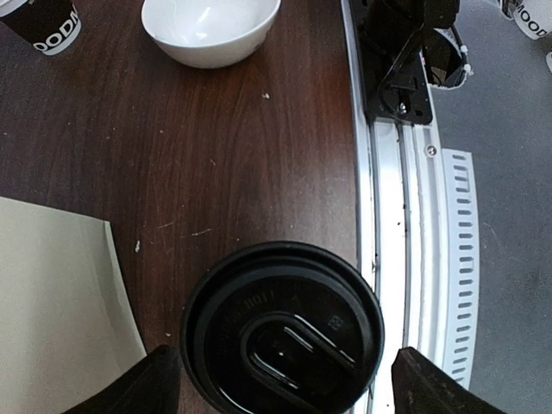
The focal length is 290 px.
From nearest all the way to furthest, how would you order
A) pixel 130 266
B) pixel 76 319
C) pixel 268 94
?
pixel 76 319
pixel 130 266
pixel 268 94

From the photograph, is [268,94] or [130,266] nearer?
[130,266]

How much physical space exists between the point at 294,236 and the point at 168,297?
114mm

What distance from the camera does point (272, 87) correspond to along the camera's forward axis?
0.245 meters

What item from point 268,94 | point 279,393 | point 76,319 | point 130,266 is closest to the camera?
point 279,393

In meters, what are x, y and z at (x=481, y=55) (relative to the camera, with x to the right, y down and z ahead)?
(0.254, -0.206, 0.274)

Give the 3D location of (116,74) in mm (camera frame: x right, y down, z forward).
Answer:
(-169, -143, 237)

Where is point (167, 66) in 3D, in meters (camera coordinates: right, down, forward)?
(-0.112, -0.144, 0.241)

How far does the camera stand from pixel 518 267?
0.240 metres

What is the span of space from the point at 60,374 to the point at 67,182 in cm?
18.9

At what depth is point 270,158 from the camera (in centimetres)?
23.6

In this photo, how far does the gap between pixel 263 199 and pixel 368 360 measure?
6.12 inches

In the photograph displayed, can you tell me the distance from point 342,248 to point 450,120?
177 mm

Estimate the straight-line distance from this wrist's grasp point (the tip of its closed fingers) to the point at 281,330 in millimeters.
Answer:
14

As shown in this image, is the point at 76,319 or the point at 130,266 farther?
the point at 130,266

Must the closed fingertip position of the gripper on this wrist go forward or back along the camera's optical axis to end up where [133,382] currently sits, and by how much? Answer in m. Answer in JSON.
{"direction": "back", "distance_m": 0.028}

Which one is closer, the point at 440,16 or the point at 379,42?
the point at 440,16

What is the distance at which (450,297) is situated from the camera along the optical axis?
0.231 m

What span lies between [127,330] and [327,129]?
234 millimetres

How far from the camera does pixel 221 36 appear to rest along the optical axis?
234 mm

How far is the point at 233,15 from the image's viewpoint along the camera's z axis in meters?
0.229

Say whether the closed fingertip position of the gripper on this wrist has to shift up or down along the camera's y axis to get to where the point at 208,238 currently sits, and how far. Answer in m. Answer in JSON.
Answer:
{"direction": "up", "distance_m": 0.035}

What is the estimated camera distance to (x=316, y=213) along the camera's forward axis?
0.765ft

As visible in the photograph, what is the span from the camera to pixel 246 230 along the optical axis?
22.7 centimetres

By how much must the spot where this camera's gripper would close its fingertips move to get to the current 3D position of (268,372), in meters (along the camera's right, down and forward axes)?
(-0.007, 0.007, 0.007)

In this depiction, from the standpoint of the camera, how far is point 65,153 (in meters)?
0.223

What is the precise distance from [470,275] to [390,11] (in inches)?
9.75
